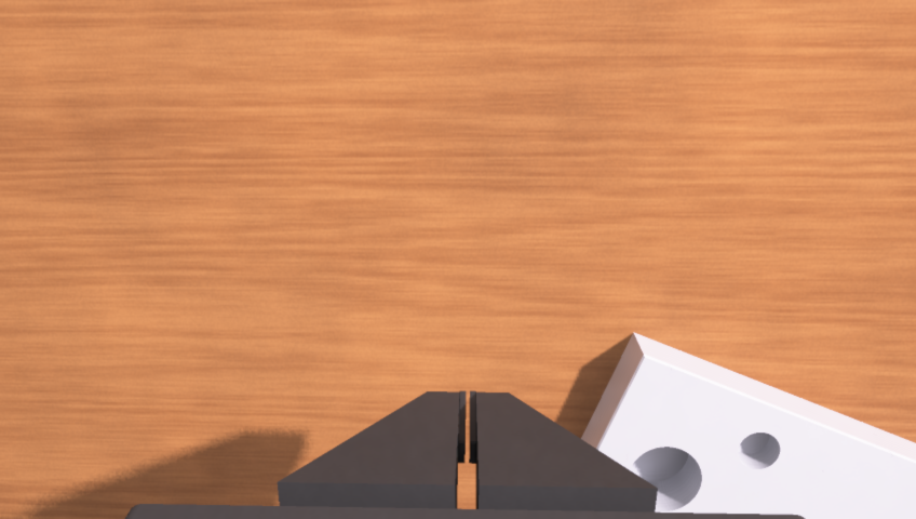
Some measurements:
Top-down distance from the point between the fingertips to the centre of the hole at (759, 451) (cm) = 9
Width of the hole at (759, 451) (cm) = 1
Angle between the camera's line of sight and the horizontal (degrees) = 74
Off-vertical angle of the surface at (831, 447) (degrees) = 90
